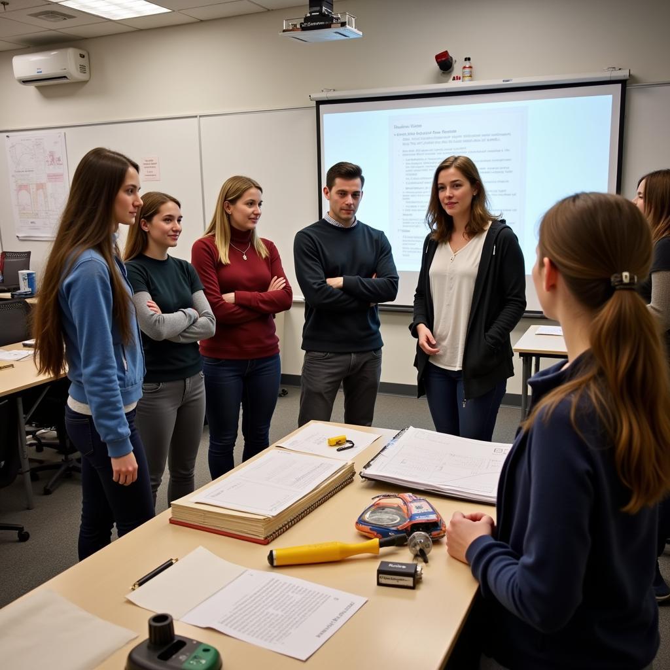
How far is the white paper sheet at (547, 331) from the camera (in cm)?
358.0
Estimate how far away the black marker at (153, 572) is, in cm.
114.0
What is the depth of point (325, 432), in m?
1.826
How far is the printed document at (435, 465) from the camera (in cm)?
155.0
